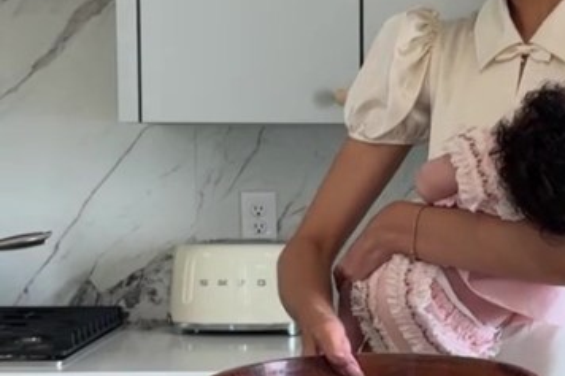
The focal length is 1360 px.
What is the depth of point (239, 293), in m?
2.406
